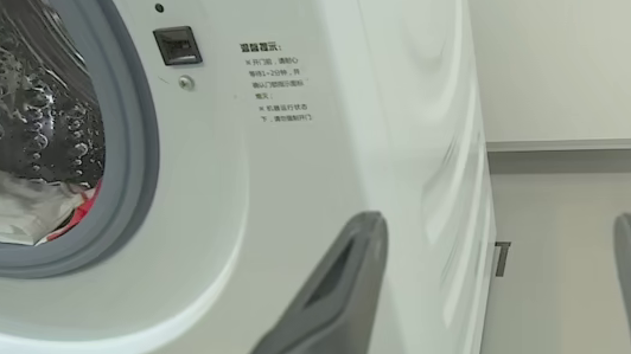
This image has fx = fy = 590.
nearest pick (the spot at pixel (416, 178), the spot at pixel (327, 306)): the spot at pixel (327, 306)
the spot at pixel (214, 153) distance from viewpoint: 39.1 cm
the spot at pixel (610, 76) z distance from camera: 87.5 cm
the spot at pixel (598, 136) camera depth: 92.9 cm
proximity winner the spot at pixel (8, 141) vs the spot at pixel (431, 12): the spot at pixel (431, 12)
